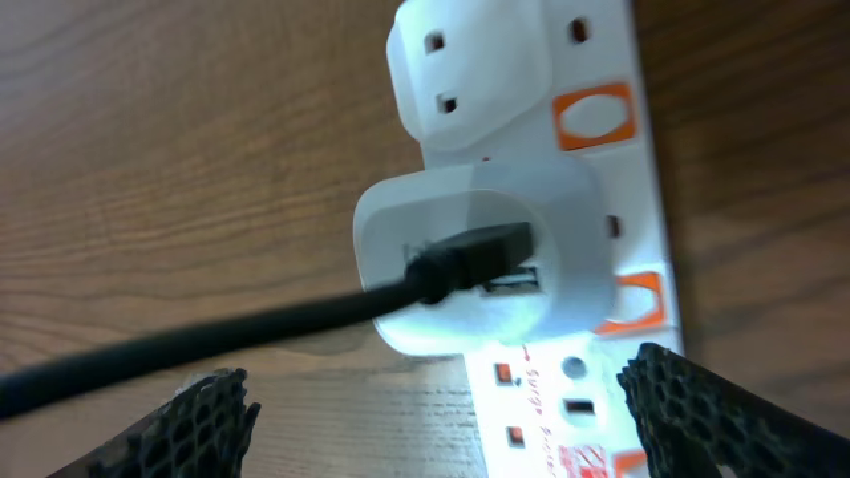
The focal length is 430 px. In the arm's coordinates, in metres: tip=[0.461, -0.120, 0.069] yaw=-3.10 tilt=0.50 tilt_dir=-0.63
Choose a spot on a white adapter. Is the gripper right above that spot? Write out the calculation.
White adapter: pixel (550, 300)
Where the gripper would land: (451, 360)
Gap right in the picture ≈ 0.025 m
Gap up in the picture ≈ 0.020 m
Picture right, in the arm's axes = (cos(yaw), sin(yaw)) = (cos(-3.10), sin(-3.10)) = (-0.999, -0.042)
Picture up, in the arm's axes = (-sin(yaw), cos(yaw)) = (0.042, -0.999)
Move = gap right × picture right + gap up × picture up = 0.025 × (-0.999, -0.042) + 0.020 × (0.042, -0.999) = (-0.024, -0.021) m
Target = tip + move = (0.461, -0.120) + (-0.024, -0.021) = (0.437, -0.141) m
Distance to move = √((-0.024)² + (-0.021)²) = 0.032 m
Lined up (within 0.02 m)? 0.032 ≥ 0.02, so no
